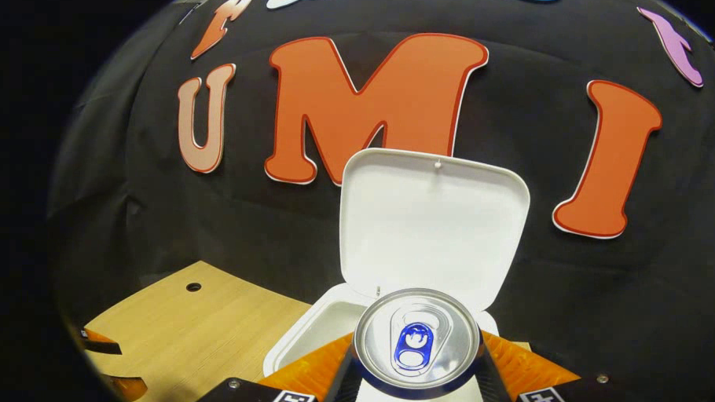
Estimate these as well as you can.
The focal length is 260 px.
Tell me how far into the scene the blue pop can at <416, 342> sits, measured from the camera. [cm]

around 9.8 centimetres

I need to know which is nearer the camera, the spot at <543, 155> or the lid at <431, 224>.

the lid at <431, 224>

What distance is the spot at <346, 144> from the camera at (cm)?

around 38.8 centimetres

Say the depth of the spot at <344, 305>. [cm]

around 28.1 centimetres

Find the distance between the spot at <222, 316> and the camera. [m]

around 0.552 metres

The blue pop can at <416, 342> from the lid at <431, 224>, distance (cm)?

around 16.3 centimetres

